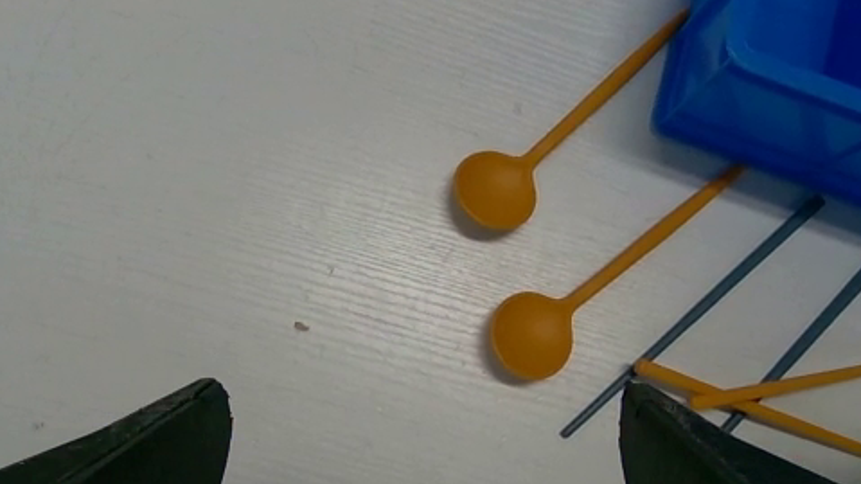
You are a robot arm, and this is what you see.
what's the forward distance to the blue tray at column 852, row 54 from the fingertips along the gripper's pointing direction approx. 25 cm
Does the end effector have to travel left to line up with the blue tray? Reply YES or NO. NO
From the wrist camera view, how far is the orange stick at column 829, row 441 from the fingertips? approx. 29 cm
